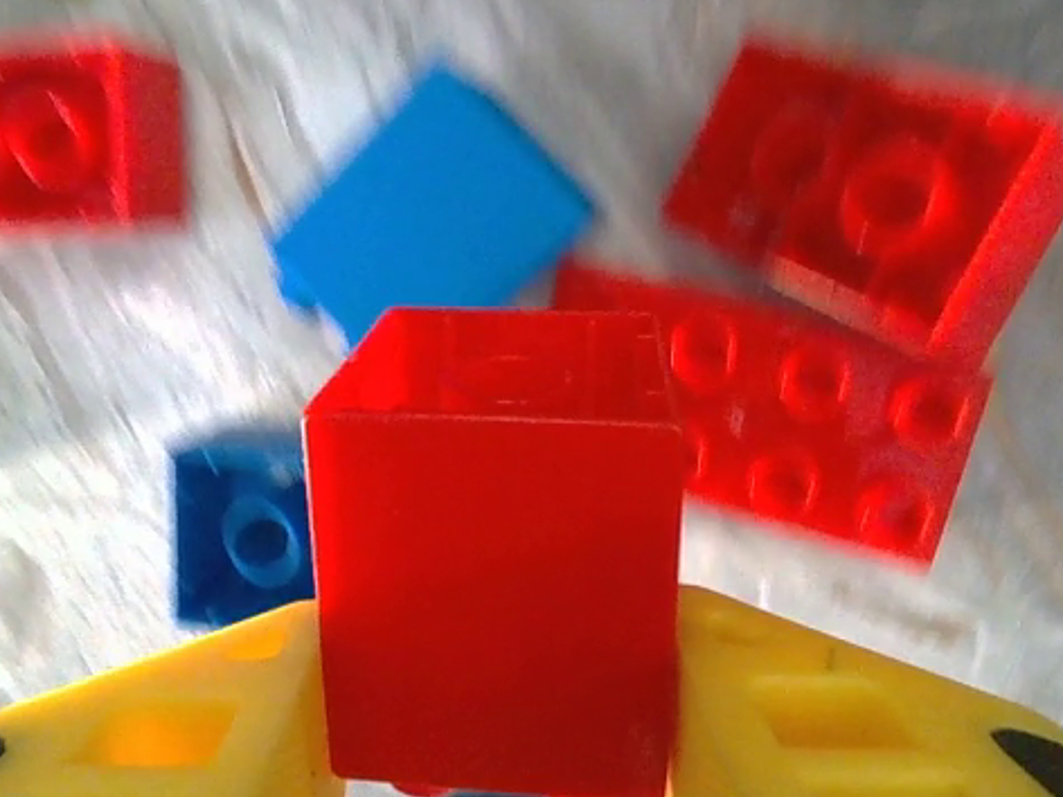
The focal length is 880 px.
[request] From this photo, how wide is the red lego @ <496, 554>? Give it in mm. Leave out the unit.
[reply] 31
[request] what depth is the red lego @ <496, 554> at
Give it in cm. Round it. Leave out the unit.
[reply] 8
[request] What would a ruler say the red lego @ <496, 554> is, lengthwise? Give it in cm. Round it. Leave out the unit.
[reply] 5
